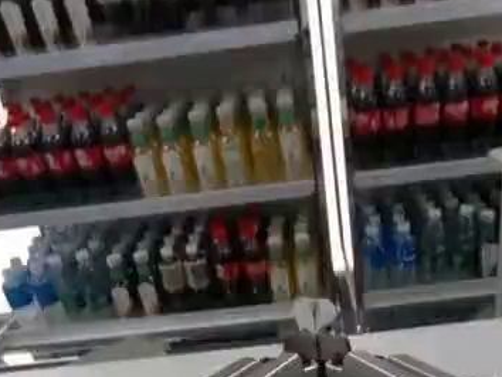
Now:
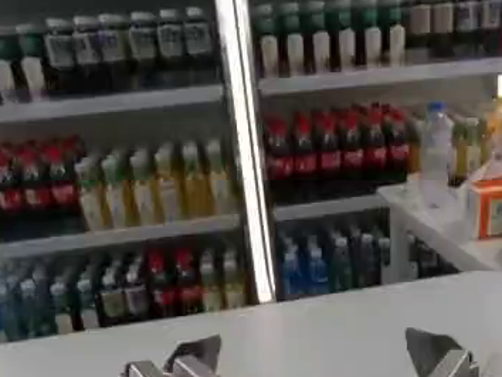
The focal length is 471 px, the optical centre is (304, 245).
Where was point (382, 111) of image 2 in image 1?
[492, 51]
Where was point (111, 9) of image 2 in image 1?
out of view
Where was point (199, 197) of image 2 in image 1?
[266, 159]
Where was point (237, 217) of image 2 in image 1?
[311, 183]
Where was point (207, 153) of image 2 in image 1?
[277, 106]
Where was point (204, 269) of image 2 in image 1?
[272, 243]
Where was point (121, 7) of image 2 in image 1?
out of view
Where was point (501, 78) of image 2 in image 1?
out of view
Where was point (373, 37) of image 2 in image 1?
out of view
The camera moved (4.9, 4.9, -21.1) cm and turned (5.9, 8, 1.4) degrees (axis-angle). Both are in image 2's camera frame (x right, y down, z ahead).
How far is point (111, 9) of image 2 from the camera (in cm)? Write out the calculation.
Same point in image 1: out of view, so can't triangulate
Depth by eye ≈ 146.2 cm
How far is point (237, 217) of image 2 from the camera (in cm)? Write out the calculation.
Same point in image 1: (311, 183)
Lens distortion: small
Without the rotation = (311, 183) rotated by (-5.9, -8, -1.4) degrees = (244, 232)
Disparity in y = 232 − 217 = 15 px
Pixels from centre = 232 − 245 = -13 px
Depth = (focal length × move down − pixels from centre × move ahead) / disparity = (471 × 4.9 − (-13) × (-21.1)) / 15 = (2307.9 − 274.3) / 15 = 2033.6 / 15 = 135.6 cm
